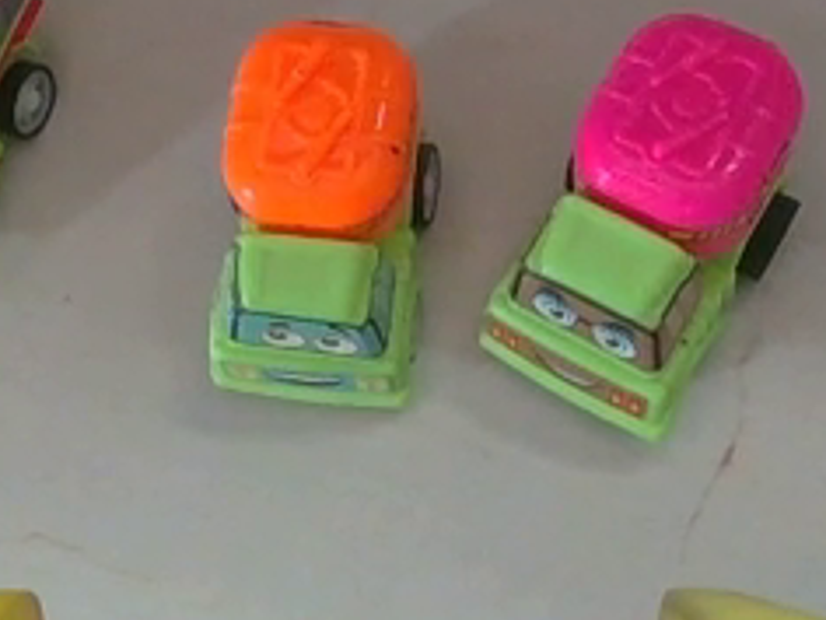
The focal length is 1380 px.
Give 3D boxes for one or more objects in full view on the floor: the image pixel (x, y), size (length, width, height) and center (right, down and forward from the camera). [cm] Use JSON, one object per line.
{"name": "pink and green toy truck", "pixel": [673, 197], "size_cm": [4.9, 2.8, 3.4], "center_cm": [3.3, -1.0, 18.9]}
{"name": "orange and green toy truck", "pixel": [330, 176], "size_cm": [4.7, 2.7, 3.6], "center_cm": [-1.1, -1.1, 19.6]}

